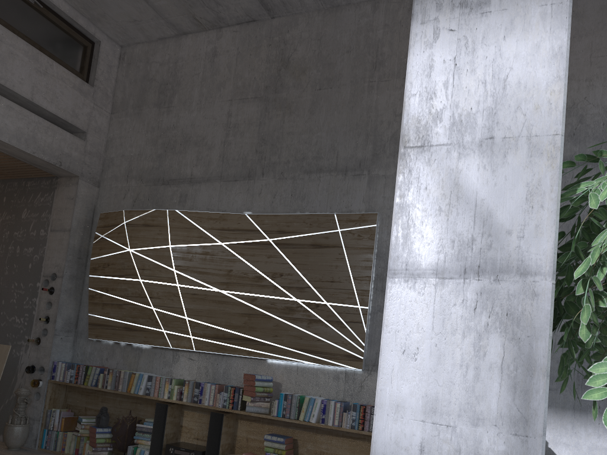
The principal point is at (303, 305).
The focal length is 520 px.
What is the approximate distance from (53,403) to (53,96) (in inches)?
139

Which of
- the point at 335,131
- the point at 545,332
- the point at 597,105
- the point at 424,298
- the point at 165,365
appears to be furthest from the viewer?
the point at 165,365

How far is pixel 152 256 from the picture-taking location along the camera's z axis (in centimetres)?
569

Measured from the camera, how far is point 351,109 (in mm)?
5309

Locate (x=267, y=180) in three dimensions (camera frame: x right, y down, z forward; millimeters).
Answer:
(-386, -1344, 5594)

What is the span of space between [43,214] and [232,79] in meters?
2.86

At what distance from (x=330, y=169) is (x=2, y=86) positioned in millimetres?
3511

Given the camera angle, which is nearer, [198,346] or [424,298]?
[424,298]

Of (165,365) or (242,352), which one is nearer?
(242,352)

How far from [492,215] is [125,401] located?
5417 millimetres

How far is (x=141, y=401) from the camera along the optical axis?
19.1 feet

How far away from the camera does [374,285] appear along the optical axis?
496 cm

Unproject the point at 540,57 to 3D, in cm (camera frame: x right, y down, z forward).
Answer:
(60, -62, 131)

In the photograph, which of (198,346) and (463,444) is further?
(198,346)

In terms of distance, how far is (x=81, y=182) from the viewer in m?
6.32

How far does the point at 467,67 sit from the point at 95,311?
18.3ft

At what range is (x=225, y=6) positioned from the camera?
5.75 metres

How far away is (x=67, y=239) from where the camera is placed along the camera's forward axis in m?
6.21

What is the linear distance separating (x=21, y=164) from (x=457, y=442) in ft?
21.0

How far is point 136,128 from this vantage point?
254 inches

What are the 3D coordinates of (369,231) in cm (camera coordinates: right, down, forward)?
(63, -71, 502)

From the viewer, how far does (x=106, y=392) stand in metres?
6.05

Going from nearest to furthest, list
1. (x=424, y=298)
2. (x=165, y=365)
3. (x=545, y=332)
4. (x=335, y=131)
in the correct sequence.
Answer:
(x=545, y=332) → (x=424, y=298) → (x=335, y=131) → (x=165, y=365)
